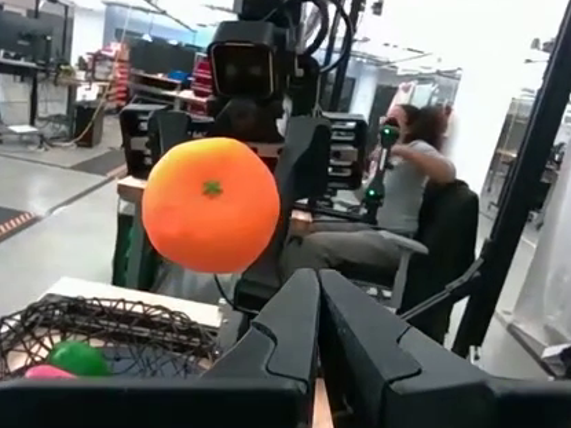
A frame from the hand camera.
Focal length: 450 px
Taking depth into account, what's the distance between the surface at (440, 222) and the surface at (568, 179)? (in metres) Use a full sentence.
The actual distance between the surface at (440, 222) and the surface at (568, 179) is close to 1.69 meters.

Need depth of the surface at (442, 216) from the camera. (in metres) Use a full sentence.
The estimated depth of the surface at (442, 216) from the camera is 2.03 meters.

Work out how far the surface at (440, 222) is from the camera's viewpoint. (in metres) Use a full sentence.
The depth of the surface at (440, 222) is 2.03 meters.

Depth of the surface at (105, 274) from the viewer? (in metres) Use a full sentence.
From where the picture was taken, the surface at (105, 274) is about 2.78 meters away.

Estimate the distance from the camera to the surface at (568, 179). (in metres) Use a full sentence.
The surface at (568, 179) has a depth from the camera of 3.10 meters.

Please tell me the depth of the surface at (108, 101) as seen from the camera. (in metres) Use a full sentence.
Relative to the camera, the surface at (108, 101) sits at a depth of 5.32 meters.

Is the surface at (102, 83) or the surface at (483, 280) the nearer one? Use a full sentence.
Between the surface at (102, 83) and the surface at (483, 280), the one closer to the camera is the surface at (483, 280).

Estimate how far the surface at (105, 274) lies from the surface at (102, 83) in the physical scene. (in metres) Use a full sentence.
The Euclidean distance from the surface at (102, 83) to the surface at (105, 274) measures 3.31 meters.

